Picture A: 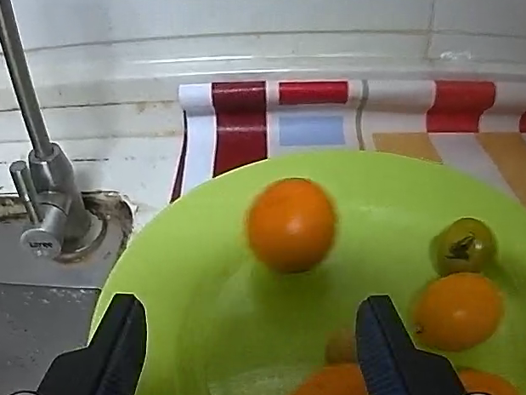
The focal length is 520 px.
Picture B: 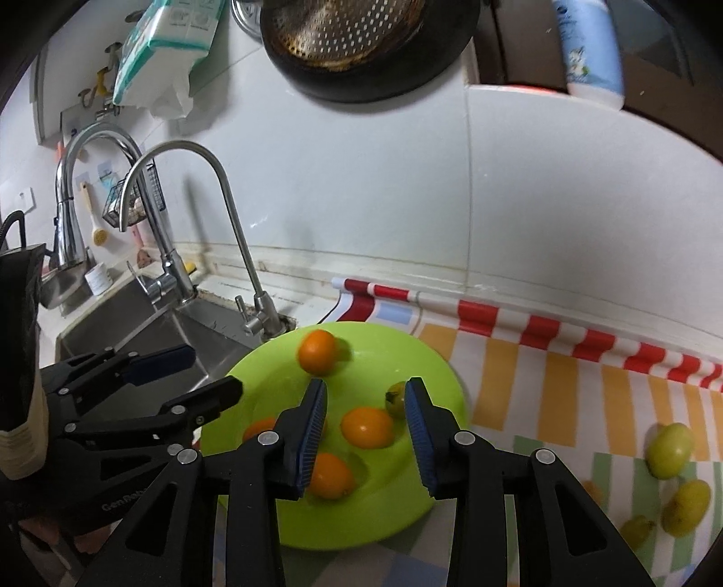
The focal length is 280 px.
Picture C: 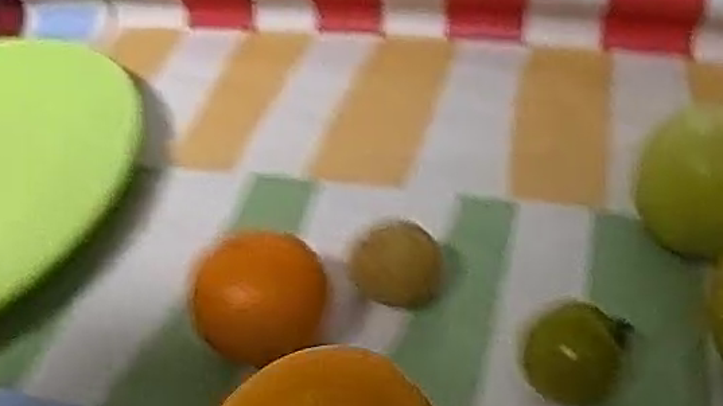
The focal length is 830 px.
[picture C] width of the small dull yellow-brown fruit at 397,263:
2.9 cm
